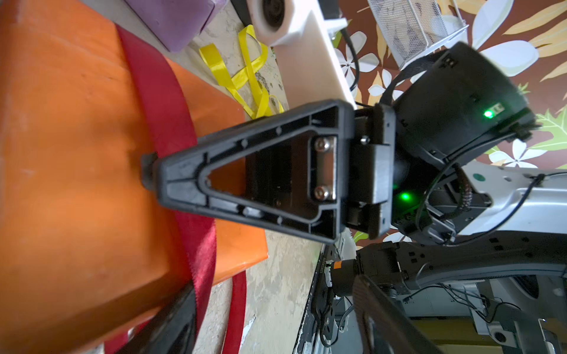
In the end effector's frame, the orange box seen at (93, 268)'s up/down displacement from the approach line is 3 cm up.
Aligning the TCP with the orange box requires a shift to the left.
